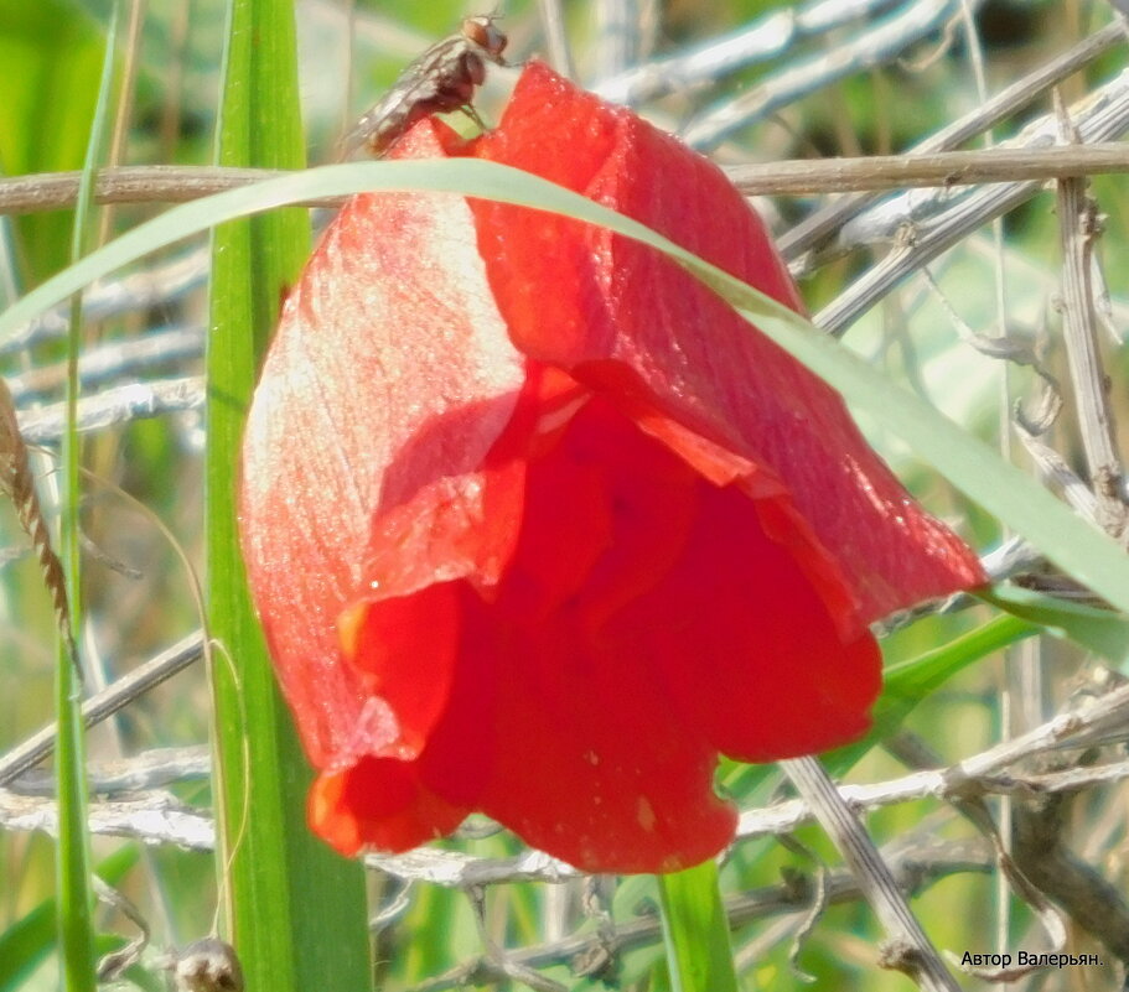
- how wide the red poppy flower at 564,510 is? (in metres) Tell me briefly.
- It measures about 0.035 m.
- Give the true size of the fly at 431,87 along its longest axis. (in metres) Tell me briefly.
- Estimated 0.011 m.
- depth from camera for the fly at 431,87
(in metres) Tell me briefly.
- Roughly 0.128 m.
